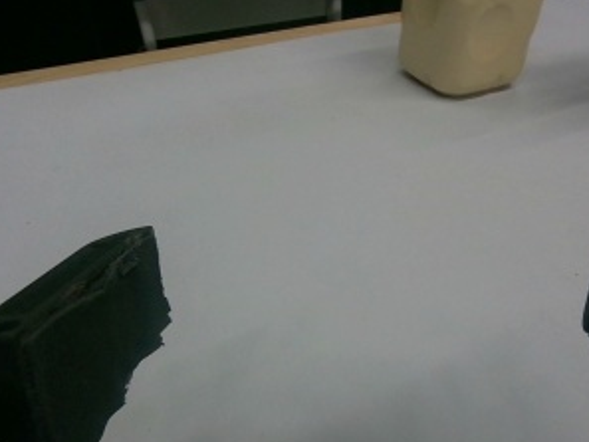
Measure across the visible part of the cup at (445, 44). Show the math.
True span ≈ 9.8 cm
Endpoints: (399, 44), (528, 44)
Apparent span = 528 − 399 = 129 px
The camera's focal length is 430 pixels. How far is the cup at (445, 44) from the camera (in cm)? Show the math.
Depth = focal length × true span / apparent span = 430 × 9.8 / 129 = 32.7 cm
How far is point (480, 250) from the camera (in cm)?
21.0
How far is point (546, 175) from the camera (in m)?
0.260
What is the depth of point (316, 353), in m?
0.167
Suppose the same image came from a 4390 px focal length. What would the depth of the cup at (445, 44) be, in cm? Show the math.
Depth = focal length × true span / apparent span = 4390 × 9.8 / 129 = 333.5 cm
